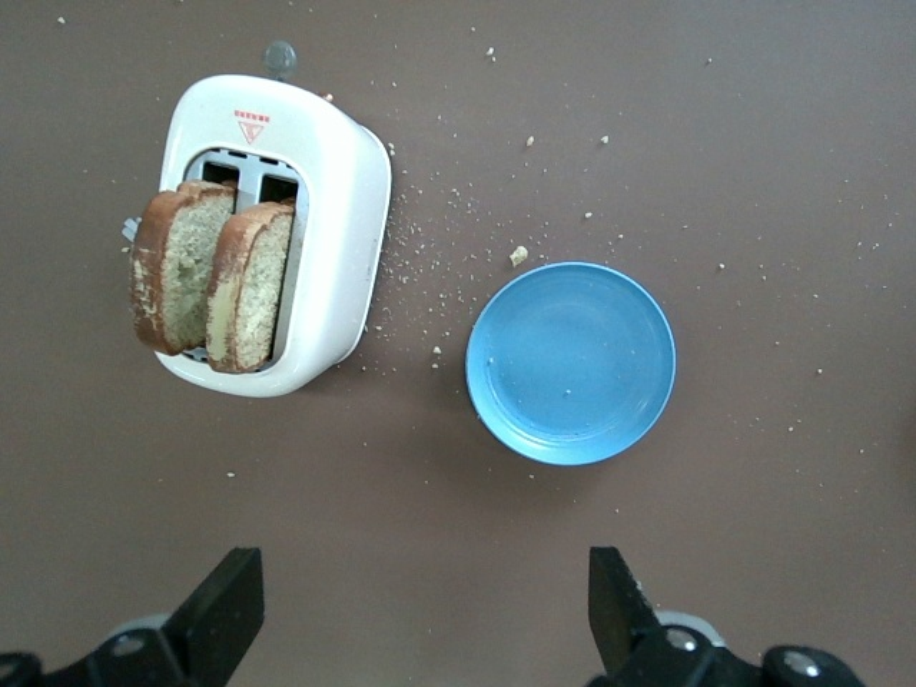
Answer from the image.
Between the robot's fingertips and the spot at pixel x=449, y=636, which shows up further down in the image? the spot at pixel x=449, y=636
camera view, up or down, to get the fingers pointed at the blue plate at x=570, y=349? up
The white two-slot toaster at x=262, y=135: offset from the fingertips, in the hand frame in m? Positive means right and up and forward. -0.122, +0.185, +0.216
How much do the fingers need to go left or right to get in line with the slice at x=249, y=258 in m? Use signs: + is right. -0.113
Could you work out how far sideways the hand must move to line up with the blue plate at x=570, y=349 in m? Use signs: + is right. +0.114
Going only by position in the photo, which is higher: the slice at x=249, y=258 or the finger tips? the slice at x=249, y=258
